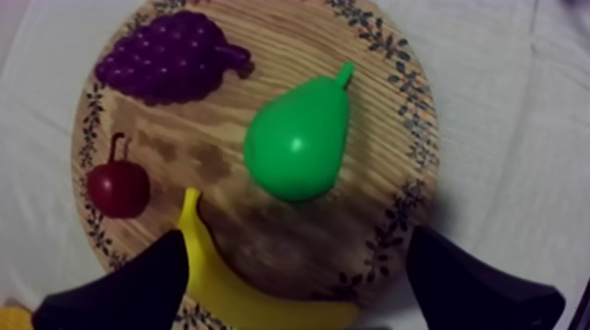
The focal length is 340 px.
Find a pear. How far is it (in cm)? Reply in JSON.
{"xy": [298, 130], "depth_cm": 19.8}
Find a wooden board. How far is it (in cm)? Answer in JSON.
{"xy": [318, 250], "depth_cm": 24.9}
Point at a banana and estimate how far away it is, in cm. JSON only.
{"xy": [248, 310], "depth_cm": 21.8}
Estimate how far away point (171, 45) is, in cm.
22.5
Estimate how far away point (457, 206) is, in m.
0.235
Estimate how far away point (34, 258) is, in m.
0.314
